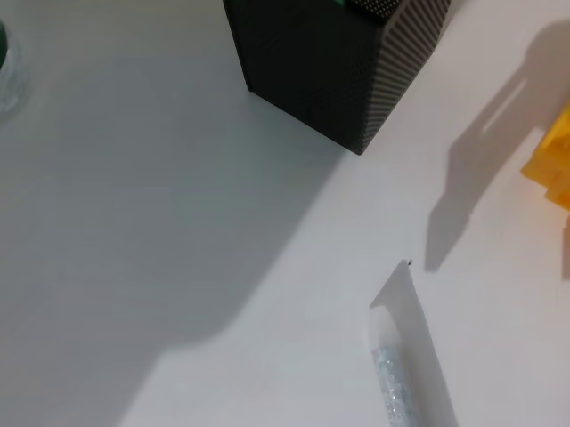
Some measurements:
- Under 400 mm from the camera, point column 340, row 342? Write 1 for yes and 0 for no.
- 1
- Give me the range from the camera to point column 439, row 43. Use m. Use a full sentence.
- Along the camera's viewing axis, point column 439, row 43 is 0.290 m out.
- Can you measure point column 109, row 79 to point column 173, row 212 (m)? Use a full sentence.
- The direct distance between point column 109, row 79 and point column 173, row 212 works out to 0.087 m.
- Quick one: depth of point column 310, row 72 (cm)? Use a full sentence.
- From the lens, point column 310, row 72 is about 22.6 cm away.
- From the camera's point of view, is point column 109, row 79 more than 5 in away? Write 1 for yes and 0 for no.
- 1
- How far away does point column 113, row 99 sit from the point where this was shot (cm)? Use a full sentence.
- Measured from the camera, point column 113, row 99 is 29.3 cm away.
